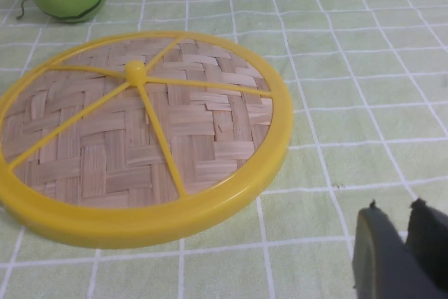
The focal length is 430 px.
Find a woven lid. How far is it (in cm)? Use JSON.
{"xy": [99, 167], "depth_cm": 26.2}
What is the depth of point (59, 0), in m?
0.404
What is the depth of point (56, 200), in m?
0.249
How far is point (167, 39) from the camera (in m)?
0.375
